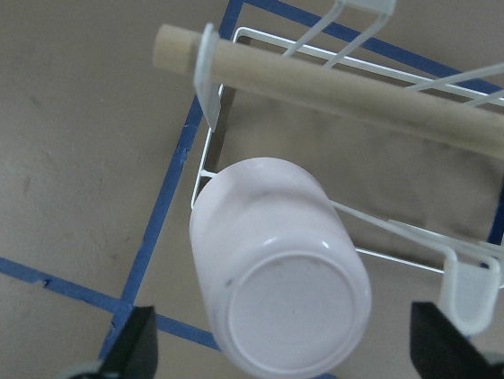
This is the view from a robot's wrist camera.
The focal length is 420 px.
- If a level laser beam moves downward across the image from its top, which of the pale pink IKEA cup at (278, 308) or the wooden rod at (364, 95) does it cross first?
- The wooden rod
- A caption banner slides in from one edge of the photo. From which edge, bottom or top, must it come to cover the wooden rod at (364, 95) before the pale pink IKEA cup at (278, 308)?
- Top
- To blur out the wooden rod at (364, 95) for privacy, which half of the image should I blur, left or right?
- Right
- In 'from the camera, the wooden rod at (364, 95) is on the ___ of the pale pink IKEA cup at (278, 308)', which option is correct, right or left?
- Right
